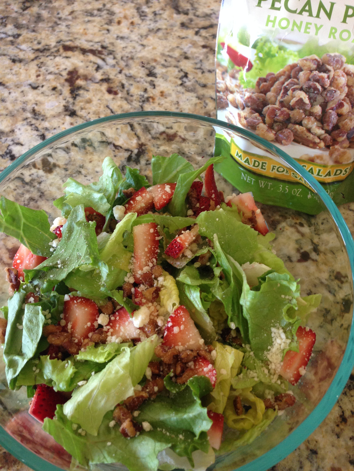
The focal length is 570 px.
Question: What's the span of the sliced strawberry located at (144, 248) along its longest direction?
Answer: 0.037 metres.

Question: how wide would u say the sliced strawberry located at (144, 248) is
Answer: 0.014 metres.

Question: I'd like the real length of the chopped lettuce located at (109, 386), please.
Answer: 0.062 metres.

